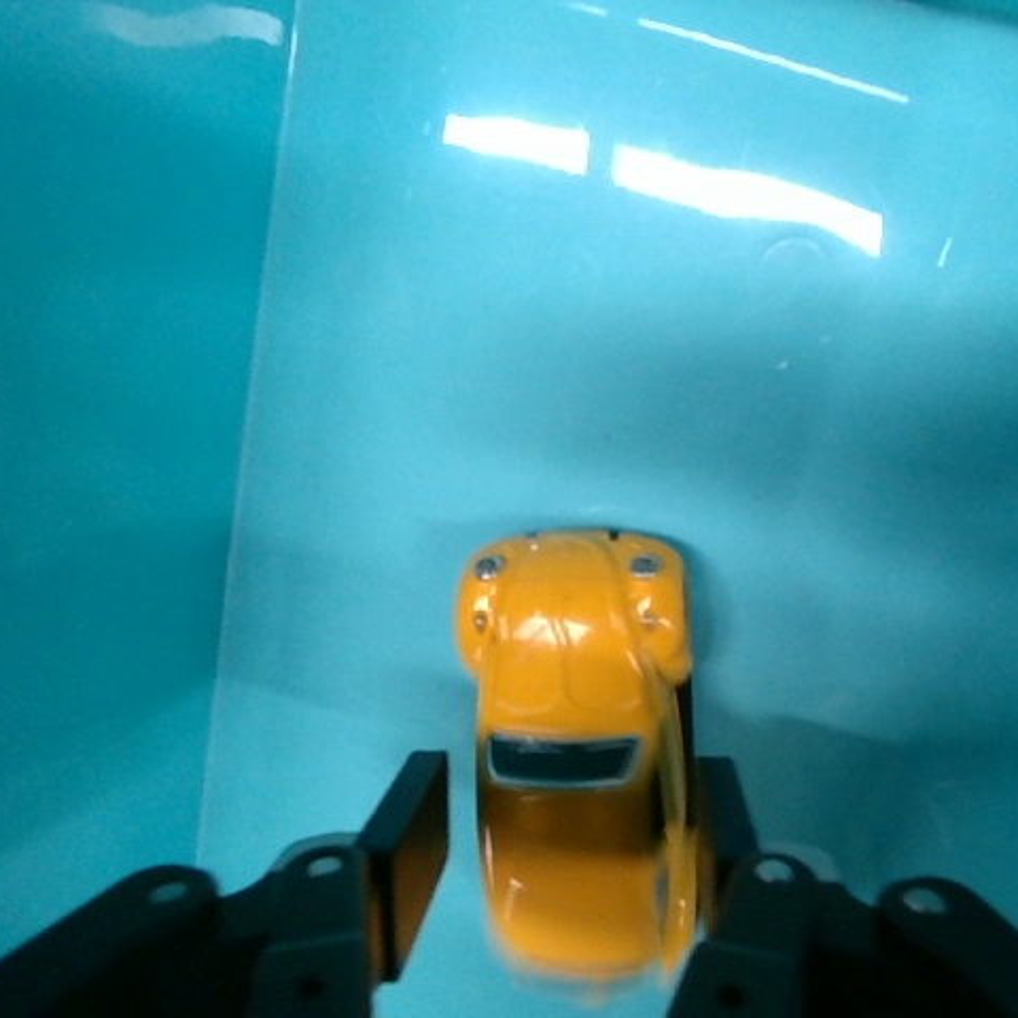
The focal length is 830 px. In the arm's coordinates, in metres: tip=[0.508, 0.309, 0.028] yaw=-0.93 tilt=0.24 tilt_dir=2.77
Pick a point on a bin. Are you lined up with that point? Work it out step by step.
Bin: pixel (107, 423)
Where the gripper would land: (570, 828)
Offset right in the picture ≈ -0.082 m
Offset up in the picture ≈ 0.082 m
Picture right, in the arm's axes = (cos(yaw), sin(yaw)) = (cos(-0.93), sin(-0.93)) = (0.598, -0.802)
Picture up, in the arm's axes = (-sin(yaw), cos(yaw)) = (0.802, 0.598)
Move = offset right × picture right + offset up × picture up = -0.082 × (0.598, -0.802) + 0.082 × (0.802, 0.598) = (0.017, 0.115) m
Target = tip + move = (0.508, 0.309) + (0.017, 0.115) = (0.525, 0.424) m
Length of the move = √(0.017² + 0.115²) = 0.116 m
Lined up (within 0.02 m)? 0.116 ≥ 0.02, so no
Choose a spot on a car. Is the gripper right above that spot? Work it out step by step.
Car: pixel (571, 741)
Where the gripper would land: (570, 828)
Offset right in the picture ≈ 0.004 m
Offset up in the picture ≈ 0.026 m
Picture right, in the arm's axes = (cos(yaw), sin(yaw)) = (cos(-0.93), sin(-0.93)) = (0.598, -0.802)
Picture up, in the arm's axes = (-sin(yaw), cos(yaw)) = (0.802, 0.598)
Move = offset right × picture right + offset up × picture up = 0.004 × (0.598, -0.802) + 0.026 × (0.802, 0.598) = (0.023, 0.012) m
Target = tip + move = (0.508, 0.309) + (0.023, 0.012) = (0.531, 0.321) m
Length of the move = √(0.023² + 0.012²) = 0.026 m
Lined up (within 0.02 m)? 0.026 ≥ 0.02, so no
